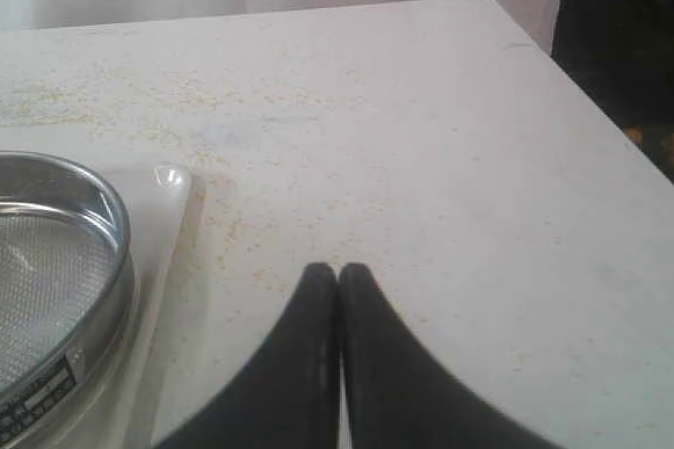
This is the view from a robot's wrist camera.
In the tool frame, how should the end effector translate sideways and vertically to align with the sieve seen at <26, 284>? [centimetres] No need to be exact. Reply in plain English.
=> The alignment correction needed for the sieve seen at <26, 284> in the end effector's frame is 18 centimeters left and 12 centimeters down.
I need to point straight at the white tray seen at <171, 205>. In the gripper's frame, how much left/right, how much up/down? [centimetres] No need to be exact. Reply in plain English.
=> The in-plane displacement from the gripper axis to the white tray seen at <171, 205> amounts to 11 centimeters left and 10 centimeters down.
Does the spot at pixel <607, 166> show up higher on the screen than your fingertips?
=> Yes.
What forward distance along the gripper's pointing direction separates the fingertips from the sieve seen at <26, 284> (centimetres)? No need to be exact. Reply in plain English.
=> The fingertips would draw level with the sieve seen at <26, 284> after a forward move of 20 centimeters.
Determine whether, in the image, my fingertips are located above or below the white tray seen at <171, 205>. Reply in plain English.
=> In the image, the fingertips are below the white tray seen at <171, 205>.
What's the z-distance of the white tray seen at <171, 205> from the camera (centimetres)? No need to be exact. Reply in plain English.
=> The scene depth at the white tray seen at <171, 205> is 41 centimeters.
